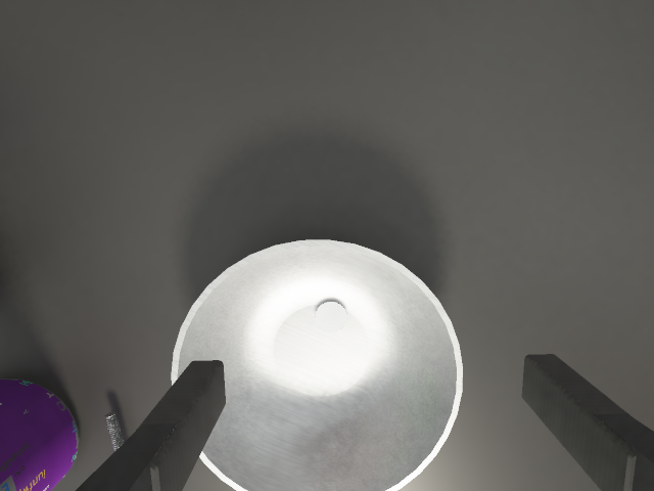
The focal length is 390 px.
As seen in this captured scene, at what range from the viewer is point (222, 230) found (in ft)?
0.726

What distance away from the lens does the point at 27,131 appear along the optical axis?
21.6 cm

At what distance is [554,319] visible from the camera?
0.224 metres

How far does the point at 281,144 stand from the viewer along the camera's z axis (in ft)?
0.701

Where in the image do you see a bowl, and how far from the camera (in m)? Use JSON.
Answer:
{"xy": [318, 380], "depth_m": 0.229}

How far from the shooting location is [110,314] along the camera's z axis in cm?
23.0

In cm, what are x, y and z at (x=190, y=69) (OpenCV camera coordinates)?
(-7.2, -9.4, 20.9)

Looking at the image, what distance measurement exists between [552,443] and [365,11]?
27.8 cm

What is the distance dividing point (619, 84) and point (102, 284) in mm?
310

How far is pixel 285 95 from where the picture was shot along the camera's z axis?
0.210 m

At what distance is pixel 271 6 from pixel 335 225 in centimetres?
11.9

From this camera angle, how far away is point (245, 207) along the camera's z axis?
21.9cm

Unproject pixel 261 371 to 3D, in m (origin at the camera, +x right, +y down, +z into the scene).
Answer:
(-0.038, 0.074, 0.228)

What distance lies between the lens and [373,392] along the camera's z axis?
22.7 centimetres

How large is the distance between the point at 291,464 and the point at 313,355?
0.059 meters
